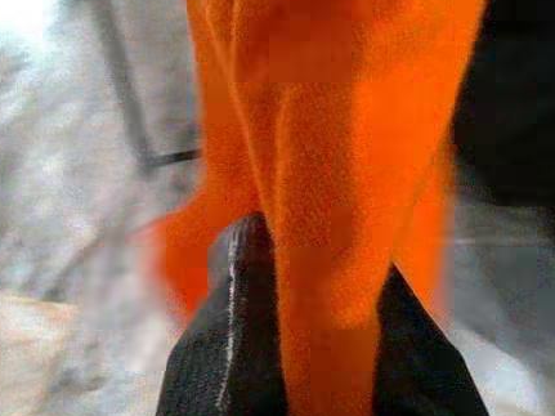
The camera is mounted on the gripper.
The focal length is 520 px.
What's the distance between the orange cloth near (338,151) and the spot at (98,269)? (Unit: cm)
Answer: ~87.8 centimeters
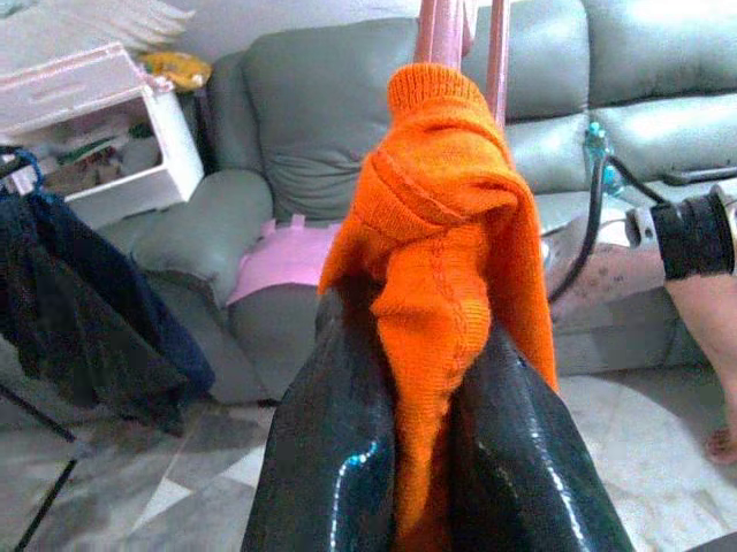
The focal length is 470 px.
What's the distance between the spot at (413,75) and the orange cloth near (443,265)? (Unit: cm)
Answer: ~3.5 centimeters
